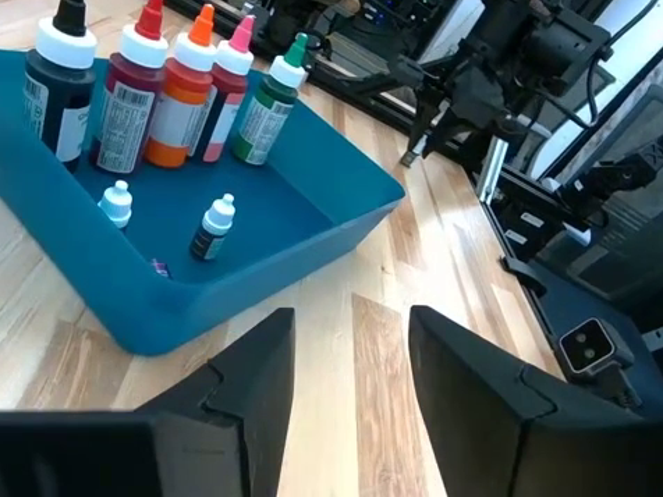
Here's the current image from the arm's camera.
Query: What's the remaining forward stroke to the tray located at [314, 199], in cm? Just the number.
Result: 32.6
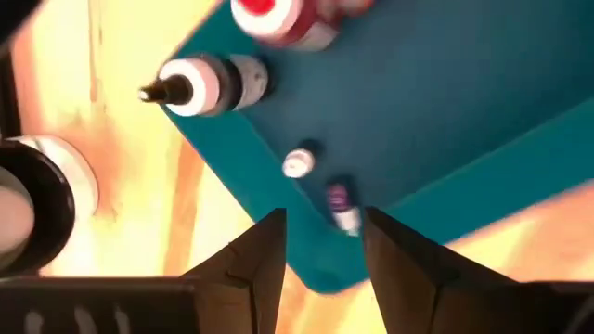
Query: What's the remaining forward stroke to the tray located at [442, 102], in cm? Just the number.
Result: 11.1
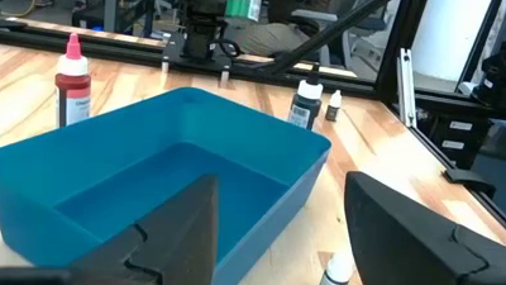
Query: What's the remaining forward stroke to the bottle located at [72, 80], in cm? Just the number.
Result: 26.9
